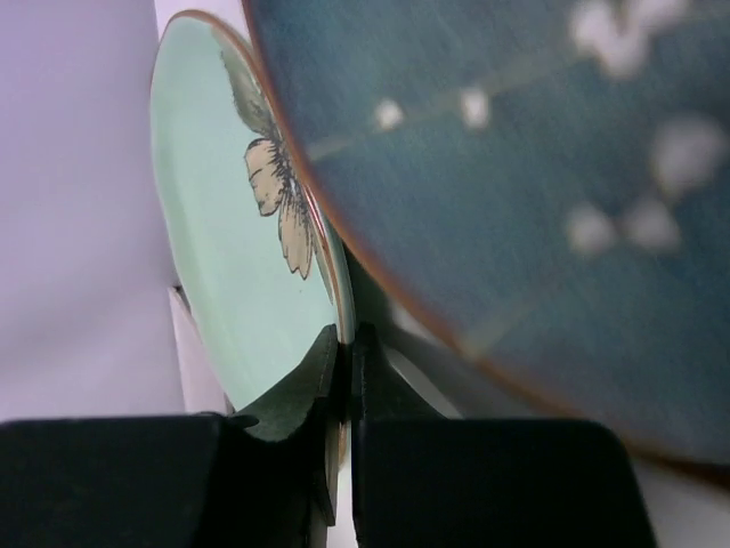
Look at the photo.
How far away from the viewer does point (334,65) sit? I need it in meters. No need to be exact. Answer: 0.12
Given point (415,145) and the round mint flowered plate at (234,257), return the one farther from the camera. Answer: round mint flowered plate at (234,257)
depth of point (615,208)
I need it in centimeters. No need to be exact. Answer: 7
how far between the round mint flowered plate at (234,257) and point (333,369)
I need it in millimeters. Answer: 138
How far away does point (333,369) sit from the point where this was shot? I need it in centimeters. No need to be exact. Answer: 11
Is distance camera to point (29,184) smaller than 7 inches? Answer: no
